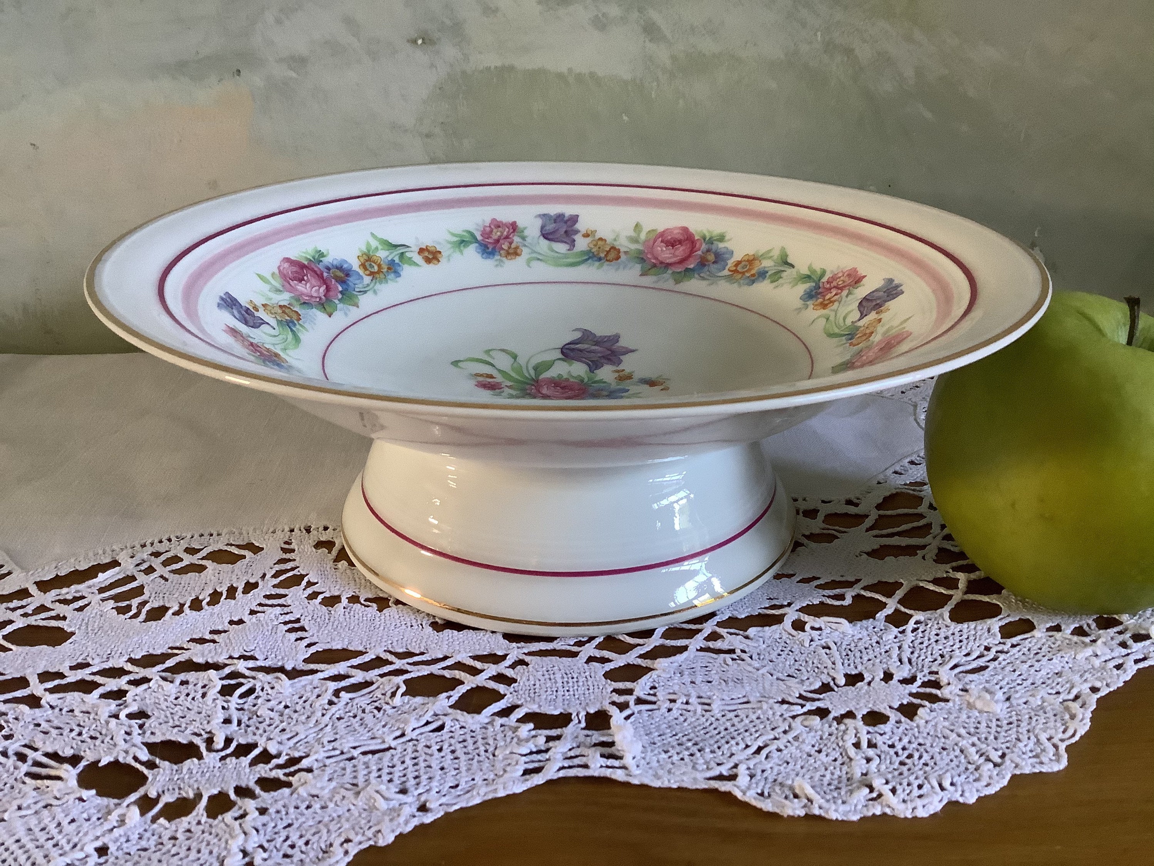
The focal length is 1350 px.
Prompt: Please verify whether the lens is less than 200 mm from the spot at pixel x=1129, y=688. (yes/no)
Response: No

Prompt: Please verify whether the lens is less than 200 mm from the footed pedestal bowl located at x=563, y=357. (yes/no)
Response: No

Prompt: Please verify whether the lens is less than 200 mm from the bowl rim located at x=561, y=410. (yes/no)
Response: No

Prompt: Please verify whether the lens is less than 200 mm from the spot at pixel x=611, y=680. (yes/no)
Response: No

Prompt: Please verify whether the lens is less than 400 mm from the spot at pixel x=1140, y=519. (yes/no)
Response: Yes

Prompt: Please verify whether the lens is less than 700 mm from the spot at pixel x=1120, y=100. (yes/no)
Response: Yes

